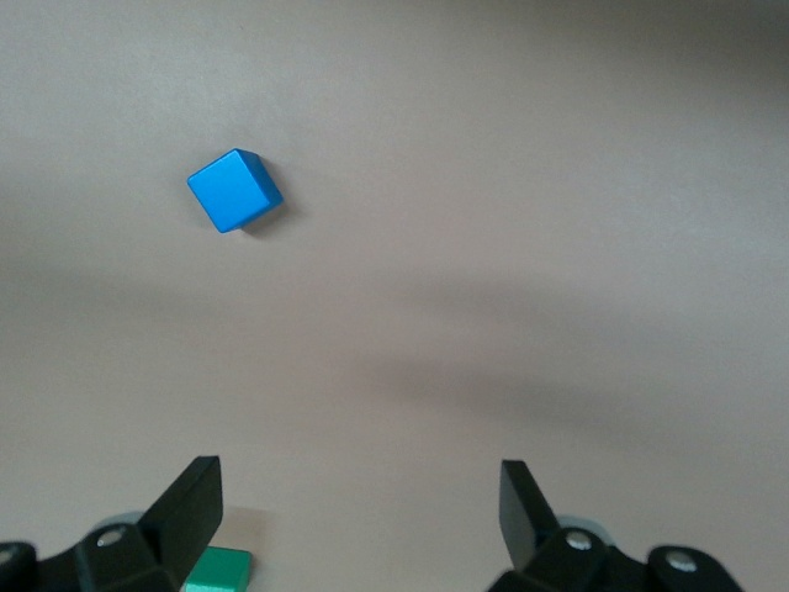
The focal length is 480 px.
**Question:** If objects were handed over in order from the top of the image to the bottom, which of the cube near (220, 570) or the blue block near (234, 188) would be handed over last?
**Answer:** the cube

**Question:** Compared with the spot now at the image centre, does the blue block near (234, 188) slip out of the picture earlier or later when the camera turns left?
**Answer:** later

